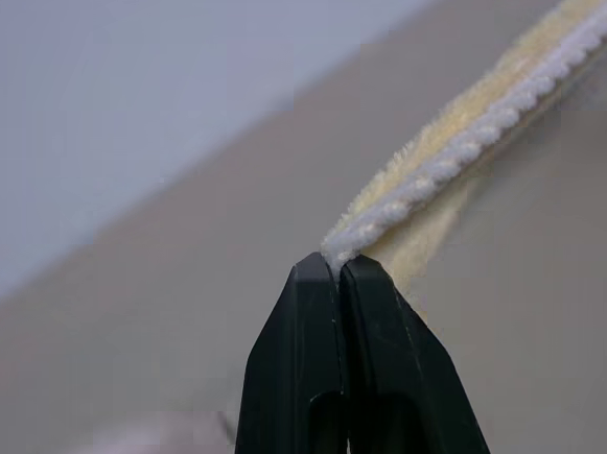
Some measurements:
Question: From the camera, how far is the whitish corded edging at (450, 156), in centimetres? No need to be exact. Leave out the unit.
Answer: 10

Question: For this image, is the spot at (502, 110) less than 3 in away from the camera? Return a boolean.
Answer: false

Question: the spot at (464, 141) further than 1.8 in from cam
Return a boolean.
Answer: true

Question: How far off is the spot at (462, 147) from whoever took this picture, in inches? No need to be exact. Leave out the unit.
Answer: 4

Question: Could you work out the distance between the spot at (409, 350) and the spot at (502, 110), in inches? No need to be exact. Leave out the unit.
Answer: 3

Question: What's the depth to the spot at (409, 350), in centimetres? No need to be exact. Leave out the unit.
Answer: 6

